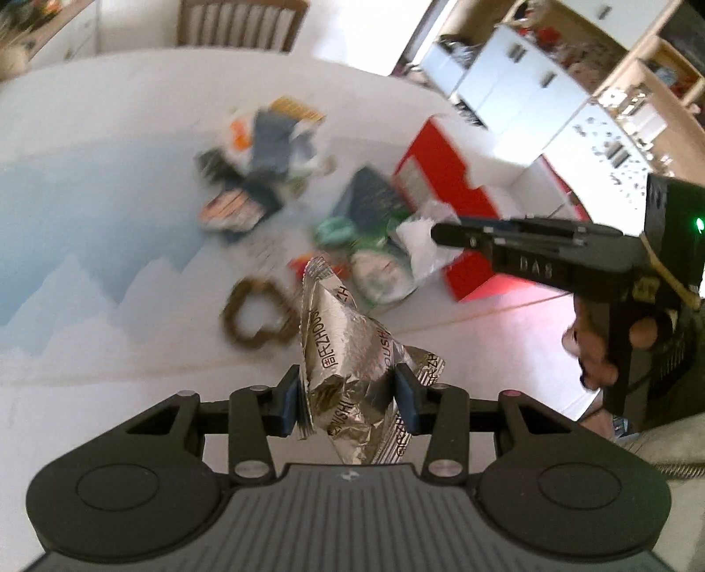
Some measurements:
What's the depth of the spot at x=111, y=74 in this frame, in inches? 13.6 in
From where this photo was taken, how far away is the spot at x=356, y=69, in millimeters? 582 mm
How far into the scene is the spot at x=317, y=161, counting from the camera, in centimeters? 33.4 cm
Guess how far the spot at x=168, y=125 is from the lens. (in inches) 13.3 in
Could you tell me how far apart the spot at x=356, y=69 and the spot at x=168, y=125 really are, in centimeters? 43.3 cm
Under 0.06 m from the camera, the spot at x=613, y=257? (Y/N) N
